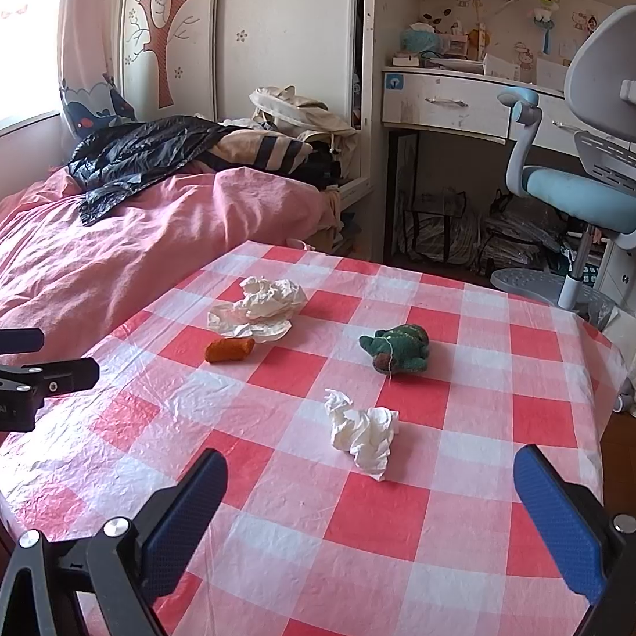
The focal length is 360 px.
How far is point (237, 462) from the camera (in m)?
0.236
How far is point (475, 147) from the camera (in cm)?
136.4
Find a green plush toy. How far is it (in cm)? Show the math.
Pixel: (400, 349)
Edge pixels: (367, 353), (429, 346)
Size in the image = sqrt((429 - 367)^2 + (353 - 346)^2) = 62 px
True size: about 5.5 cm
Depth = focal length * true size / size in the image = 360 * 5.5 / 62 = 31.9 cm
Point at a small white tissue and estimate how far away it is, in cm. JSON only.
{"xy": [362, 433], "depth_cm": 24.0}
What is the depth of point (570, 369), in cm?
31.9
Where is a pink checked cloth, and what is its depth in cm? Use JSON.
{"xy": [336, 593], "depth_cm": 16.8}
